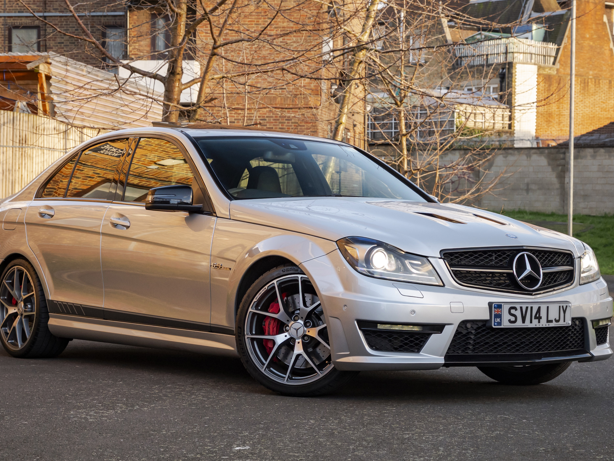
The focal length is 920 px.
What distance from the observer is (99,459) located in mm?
3731

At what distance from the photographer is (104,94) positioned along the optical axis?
485 inches

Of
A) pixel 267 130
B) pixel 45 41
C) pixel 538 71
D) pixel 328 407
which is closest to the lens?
pixel 328 407

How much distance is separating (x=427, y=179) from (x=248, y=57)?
1094 cm

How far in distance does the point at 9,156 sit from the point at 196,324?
9.23 meters

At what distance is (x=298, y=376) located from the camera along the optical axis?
16.8 ft

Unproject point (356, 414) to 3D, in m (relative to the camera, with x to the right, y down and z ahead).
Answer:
(0.25, 0.93, 4.66)

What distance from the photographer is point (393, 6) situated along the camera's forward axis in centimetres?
1352

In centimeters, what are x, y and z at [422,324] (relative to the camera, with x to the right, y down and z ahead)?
(60, 49, 476)

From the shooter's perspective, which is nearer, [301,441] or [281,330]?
[301,441]

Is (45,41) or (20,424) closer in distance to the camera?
(20,424)

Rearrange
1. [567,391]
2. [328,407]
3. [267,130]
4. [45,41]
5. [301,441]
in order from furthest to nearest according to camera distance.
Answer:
1. [45,41]
2. [267,130]
3. [567,391]
4. [328,407]
5. [301,441]

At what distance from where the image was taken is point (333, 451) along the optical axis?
387 cm

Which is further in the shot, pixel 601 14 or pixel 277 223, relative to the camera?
pixel 601 14

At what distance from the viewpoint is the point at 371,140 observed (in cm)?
1516

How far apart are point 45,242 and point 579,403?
391 cm

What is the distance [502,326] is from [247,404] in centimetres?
142

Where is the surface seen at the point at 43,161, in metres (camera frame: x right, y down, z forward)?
(-4.20, -1.10, 14.56)

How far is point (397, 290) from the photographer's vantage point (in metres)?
4.74

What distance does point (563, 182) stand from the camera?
129ft

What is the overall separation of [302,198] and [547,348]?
5.77 ft

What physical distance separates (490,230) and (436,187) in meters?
10.4

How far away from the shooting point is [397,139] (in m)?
16.9
